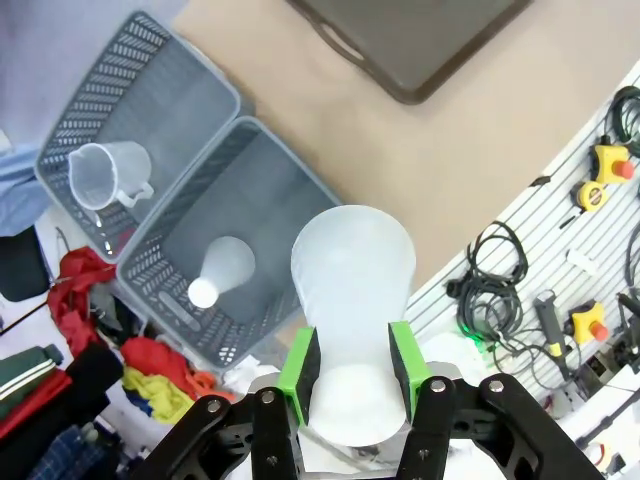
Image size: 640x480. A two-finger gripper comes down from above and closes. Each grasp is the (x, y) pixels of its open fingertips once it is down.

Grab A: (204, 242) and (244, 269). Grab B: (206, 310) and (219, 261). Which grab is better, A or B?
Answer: B

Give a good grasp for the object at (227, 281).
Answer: [[191, 269], [230, 293]]

